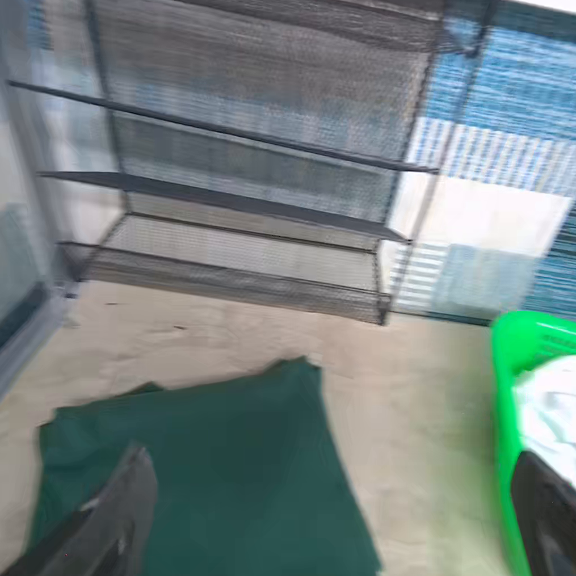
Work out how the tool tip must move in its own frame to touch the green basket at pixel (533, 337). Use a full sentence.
In the end effector's own frame, reaching the green basket at pixel (533, 337) takes a move of 22.6 cm to the right, 18.3 cm down and 27.3 cm forward.
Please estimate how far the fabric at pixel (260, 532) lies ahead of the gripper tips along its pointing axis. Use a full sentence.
Measured along the approach axis, the fingertips are short of the fabric at pixel (260, 532) by 10.8 cm.
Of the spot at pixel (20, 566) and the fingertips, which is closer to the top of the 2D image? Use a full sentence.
The fingertips are closer to the top edge than the spot at pixel (20, 566).
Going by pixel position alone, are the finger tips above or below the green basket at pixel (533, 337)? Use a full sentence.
The finger tips appear below the green basket at pixel (533, 337) in the picture.
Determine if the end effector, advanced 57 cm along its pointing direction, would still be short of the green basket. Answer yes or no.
No
